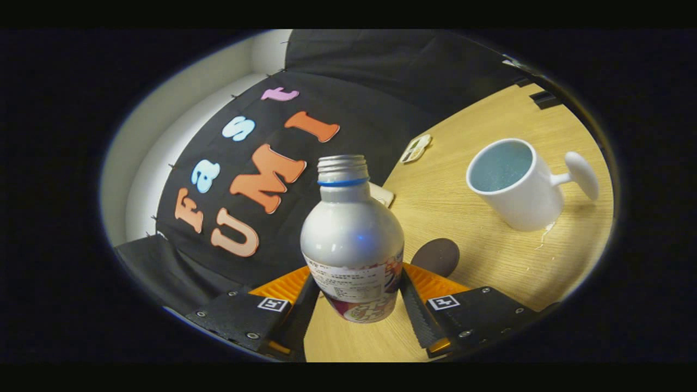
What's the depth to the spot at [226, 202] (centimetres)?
Depth: 61.8 centimetres.

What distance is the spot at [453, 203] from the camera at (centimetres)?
Roughly 21.3 centimetres from the viewpoint.

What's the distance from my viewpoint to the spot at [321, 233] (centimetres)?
8.7 centimetres or so.

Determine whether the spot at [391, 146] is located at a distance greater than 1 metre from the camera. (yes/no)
no

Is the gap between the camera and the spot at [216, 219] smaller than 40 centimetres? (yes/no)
no

